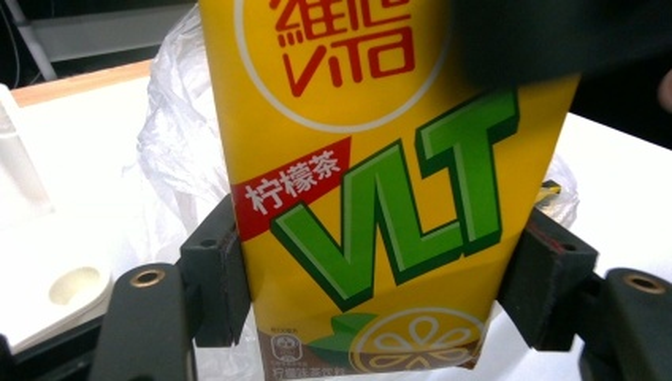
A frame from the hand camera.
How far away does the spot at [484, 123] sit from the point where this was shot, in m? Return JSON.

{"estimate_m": 0.061}

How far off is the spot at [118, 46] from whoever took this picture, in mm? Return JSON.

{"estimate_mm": 1437}

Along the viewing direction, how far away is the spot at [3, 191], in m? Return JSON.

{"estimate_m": 0.232}

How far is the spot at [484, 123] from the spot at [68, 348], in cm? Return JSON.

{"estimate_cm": 8.5}

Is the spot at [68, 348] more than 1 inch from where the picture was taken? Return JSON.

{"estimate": true}

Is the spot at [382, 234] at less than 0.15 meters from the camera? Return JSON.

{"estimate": true}

